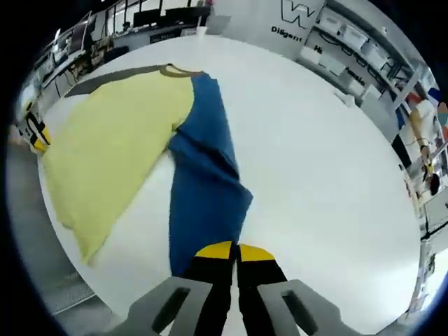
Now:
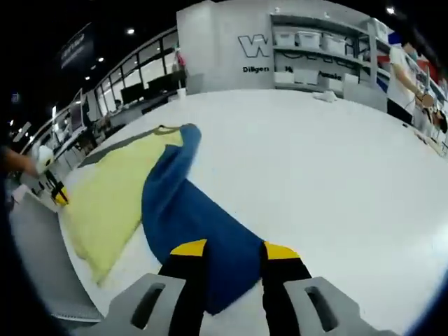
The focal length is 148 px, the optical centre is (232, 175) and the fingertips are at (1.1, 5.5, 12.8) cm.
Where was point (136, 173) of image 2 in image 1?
[135, 120]
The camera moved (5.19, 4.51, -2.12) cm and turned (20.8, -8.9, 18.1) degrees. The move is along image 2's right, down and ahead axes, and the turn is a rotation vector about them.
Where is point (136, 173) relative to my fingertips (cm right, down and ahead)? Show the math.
Match in image 1: (135, 120)
Lens distortion: too large to triangulate
Depth ≈ 25.7 cm
Right of the camera ≈ -19.8 cm
Down from the camera ≈ -0.4 cm
From the fingertips = (right, down, depth) - fingertips = (-19.8, -0.4, 25.7) - (1.1, 5.5, 12.8) = (-20.9, -5.9, 12.9) cm
Would closing now pinch that exact spot? no
